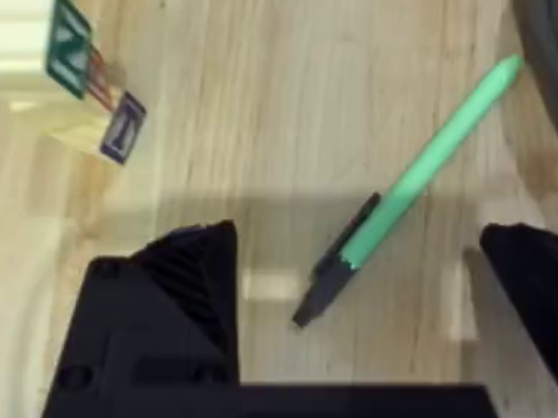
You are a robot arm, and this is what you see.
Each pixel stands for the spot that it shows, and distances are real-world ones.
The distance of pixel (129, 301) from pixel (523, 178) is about 17.2 cm.
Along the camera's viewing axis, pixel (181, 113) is 25.0 cm out.
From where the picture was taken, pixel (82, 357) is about 12.7 cm away.
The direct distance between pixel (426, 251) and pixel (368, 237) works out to 2.6 cm.
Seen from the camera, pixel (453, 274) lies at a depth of 22.9 cm.
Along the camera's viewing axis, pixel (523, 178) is 23.3 cm out.
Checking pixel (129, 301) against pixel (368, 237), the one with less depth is pixel (129, 301).
